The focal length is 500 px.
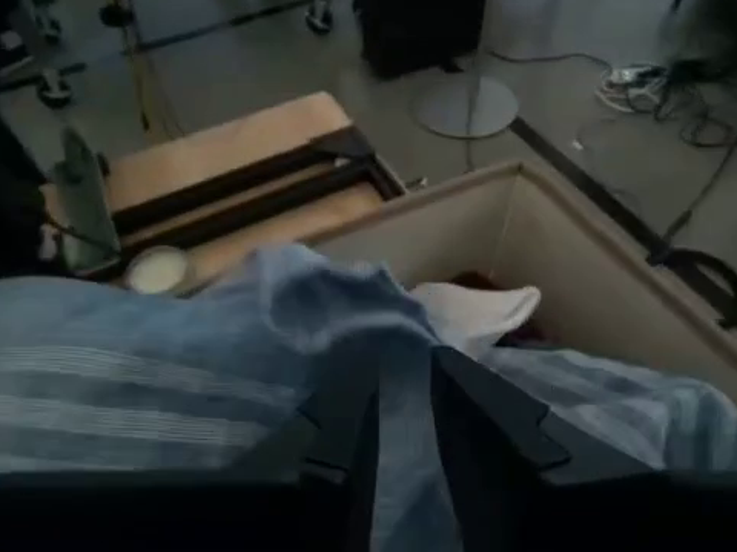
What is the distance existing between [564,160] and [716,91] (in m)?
0.802

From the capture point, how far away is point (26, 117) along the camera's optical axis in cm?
202.0

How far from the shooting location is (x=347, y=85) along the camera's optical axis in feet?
7.077

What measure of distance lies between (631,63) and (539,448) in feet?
8.473

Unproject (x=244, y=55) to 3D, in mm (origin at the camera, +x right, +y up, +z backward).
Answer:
(-580, 1033, -2315)

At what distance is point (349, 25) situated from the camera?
8.041 ft

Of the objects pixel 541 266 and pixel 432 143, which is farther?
pixel 432 143

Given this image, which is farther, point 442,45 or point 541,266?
point 442,45

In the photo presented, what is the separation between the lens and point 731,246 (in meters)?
1.577

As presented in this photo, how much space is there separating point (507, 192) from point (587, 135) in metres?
1.838

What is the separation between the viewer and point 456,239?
0.312m

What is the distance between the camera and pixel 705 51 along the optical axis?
2194mm

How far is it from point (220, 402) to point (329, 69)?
7.515 ft

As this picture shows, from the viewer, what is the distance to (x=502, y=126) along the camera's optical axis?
1940 millimetres

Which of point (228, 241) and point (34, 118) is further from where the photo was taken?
point (34, 118)

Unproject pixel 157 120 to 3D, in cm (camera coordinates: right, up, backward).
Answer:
(-55.6, 41.0, -129.3)

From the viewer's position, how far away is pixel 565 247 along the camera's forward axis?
0.293 m
